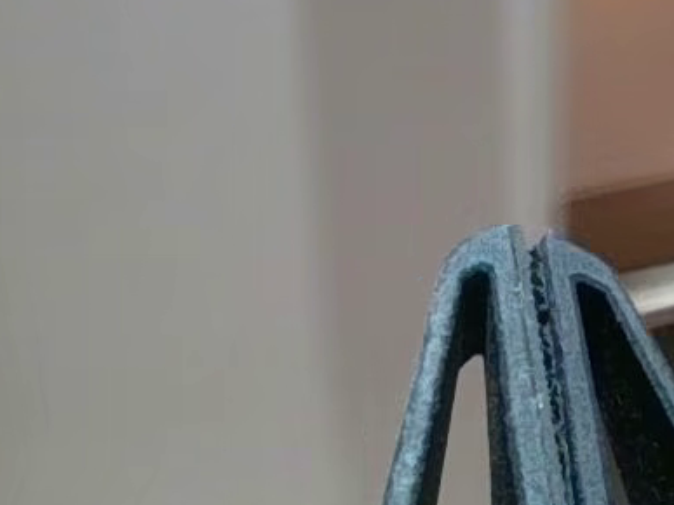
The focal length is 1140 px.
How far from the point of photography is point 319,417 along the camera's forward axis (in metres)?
0.612

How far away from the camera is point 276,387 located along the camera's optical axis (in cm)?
59.9

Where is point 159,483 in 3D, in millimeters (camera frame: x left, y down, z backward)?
(95, 126, -615)

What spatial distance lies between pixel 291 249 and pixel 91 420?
0.139 m

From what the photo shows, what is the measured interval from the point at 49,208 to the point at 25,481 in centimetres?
16.0

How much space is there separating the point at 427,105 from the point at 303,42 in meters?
0.067

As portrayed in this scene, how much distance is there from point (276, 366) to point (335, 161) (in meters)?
0.119

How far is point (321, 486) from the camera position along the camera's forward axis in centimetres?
63.7

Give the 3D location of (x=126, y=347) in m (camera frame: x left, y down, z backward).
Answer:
(0.103, 0.048, -0.570)

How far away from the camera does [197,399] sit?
59.3cm

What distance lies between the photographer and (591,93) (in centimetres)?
101.6

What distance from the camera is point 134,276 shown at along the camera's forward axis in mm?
552

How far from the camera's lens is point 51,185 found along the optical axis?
0.522 metres

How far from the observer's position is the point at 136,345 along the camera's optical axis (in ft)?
1.871

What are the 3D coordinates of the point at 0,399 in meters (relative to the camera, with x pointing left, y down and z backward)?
(0.166, 0.074, -0.572)

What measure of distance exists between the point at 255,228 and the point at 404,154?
8.1cm

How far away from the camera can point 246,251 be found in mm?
557
